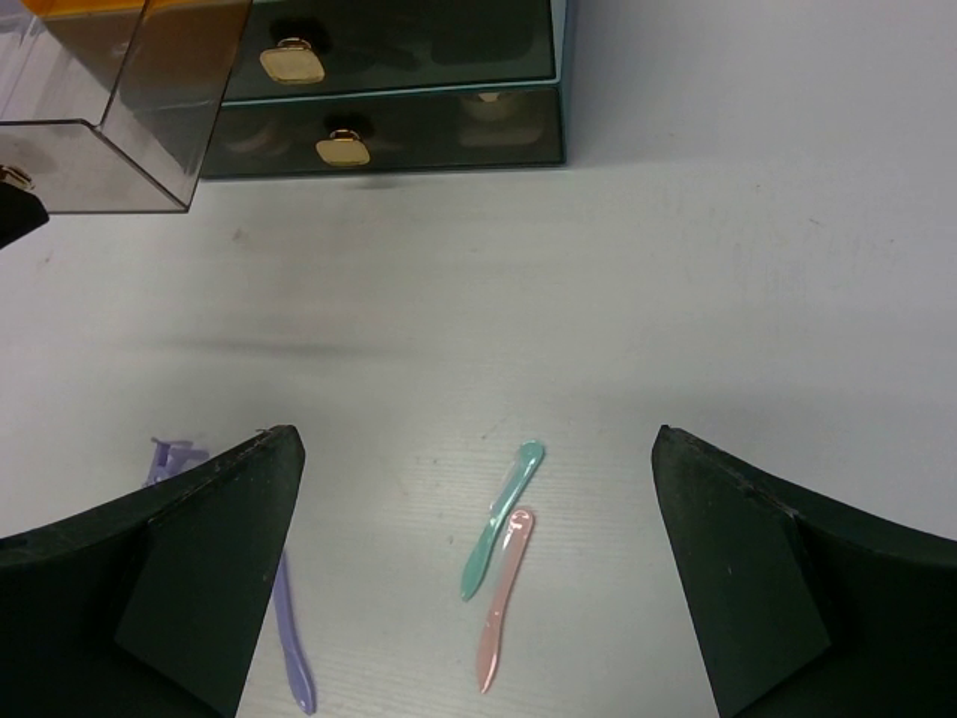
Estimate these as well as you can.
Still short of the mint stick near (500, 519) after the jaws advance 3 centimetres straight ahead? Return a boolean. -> true
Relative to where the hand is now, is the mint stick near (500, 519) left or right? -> right
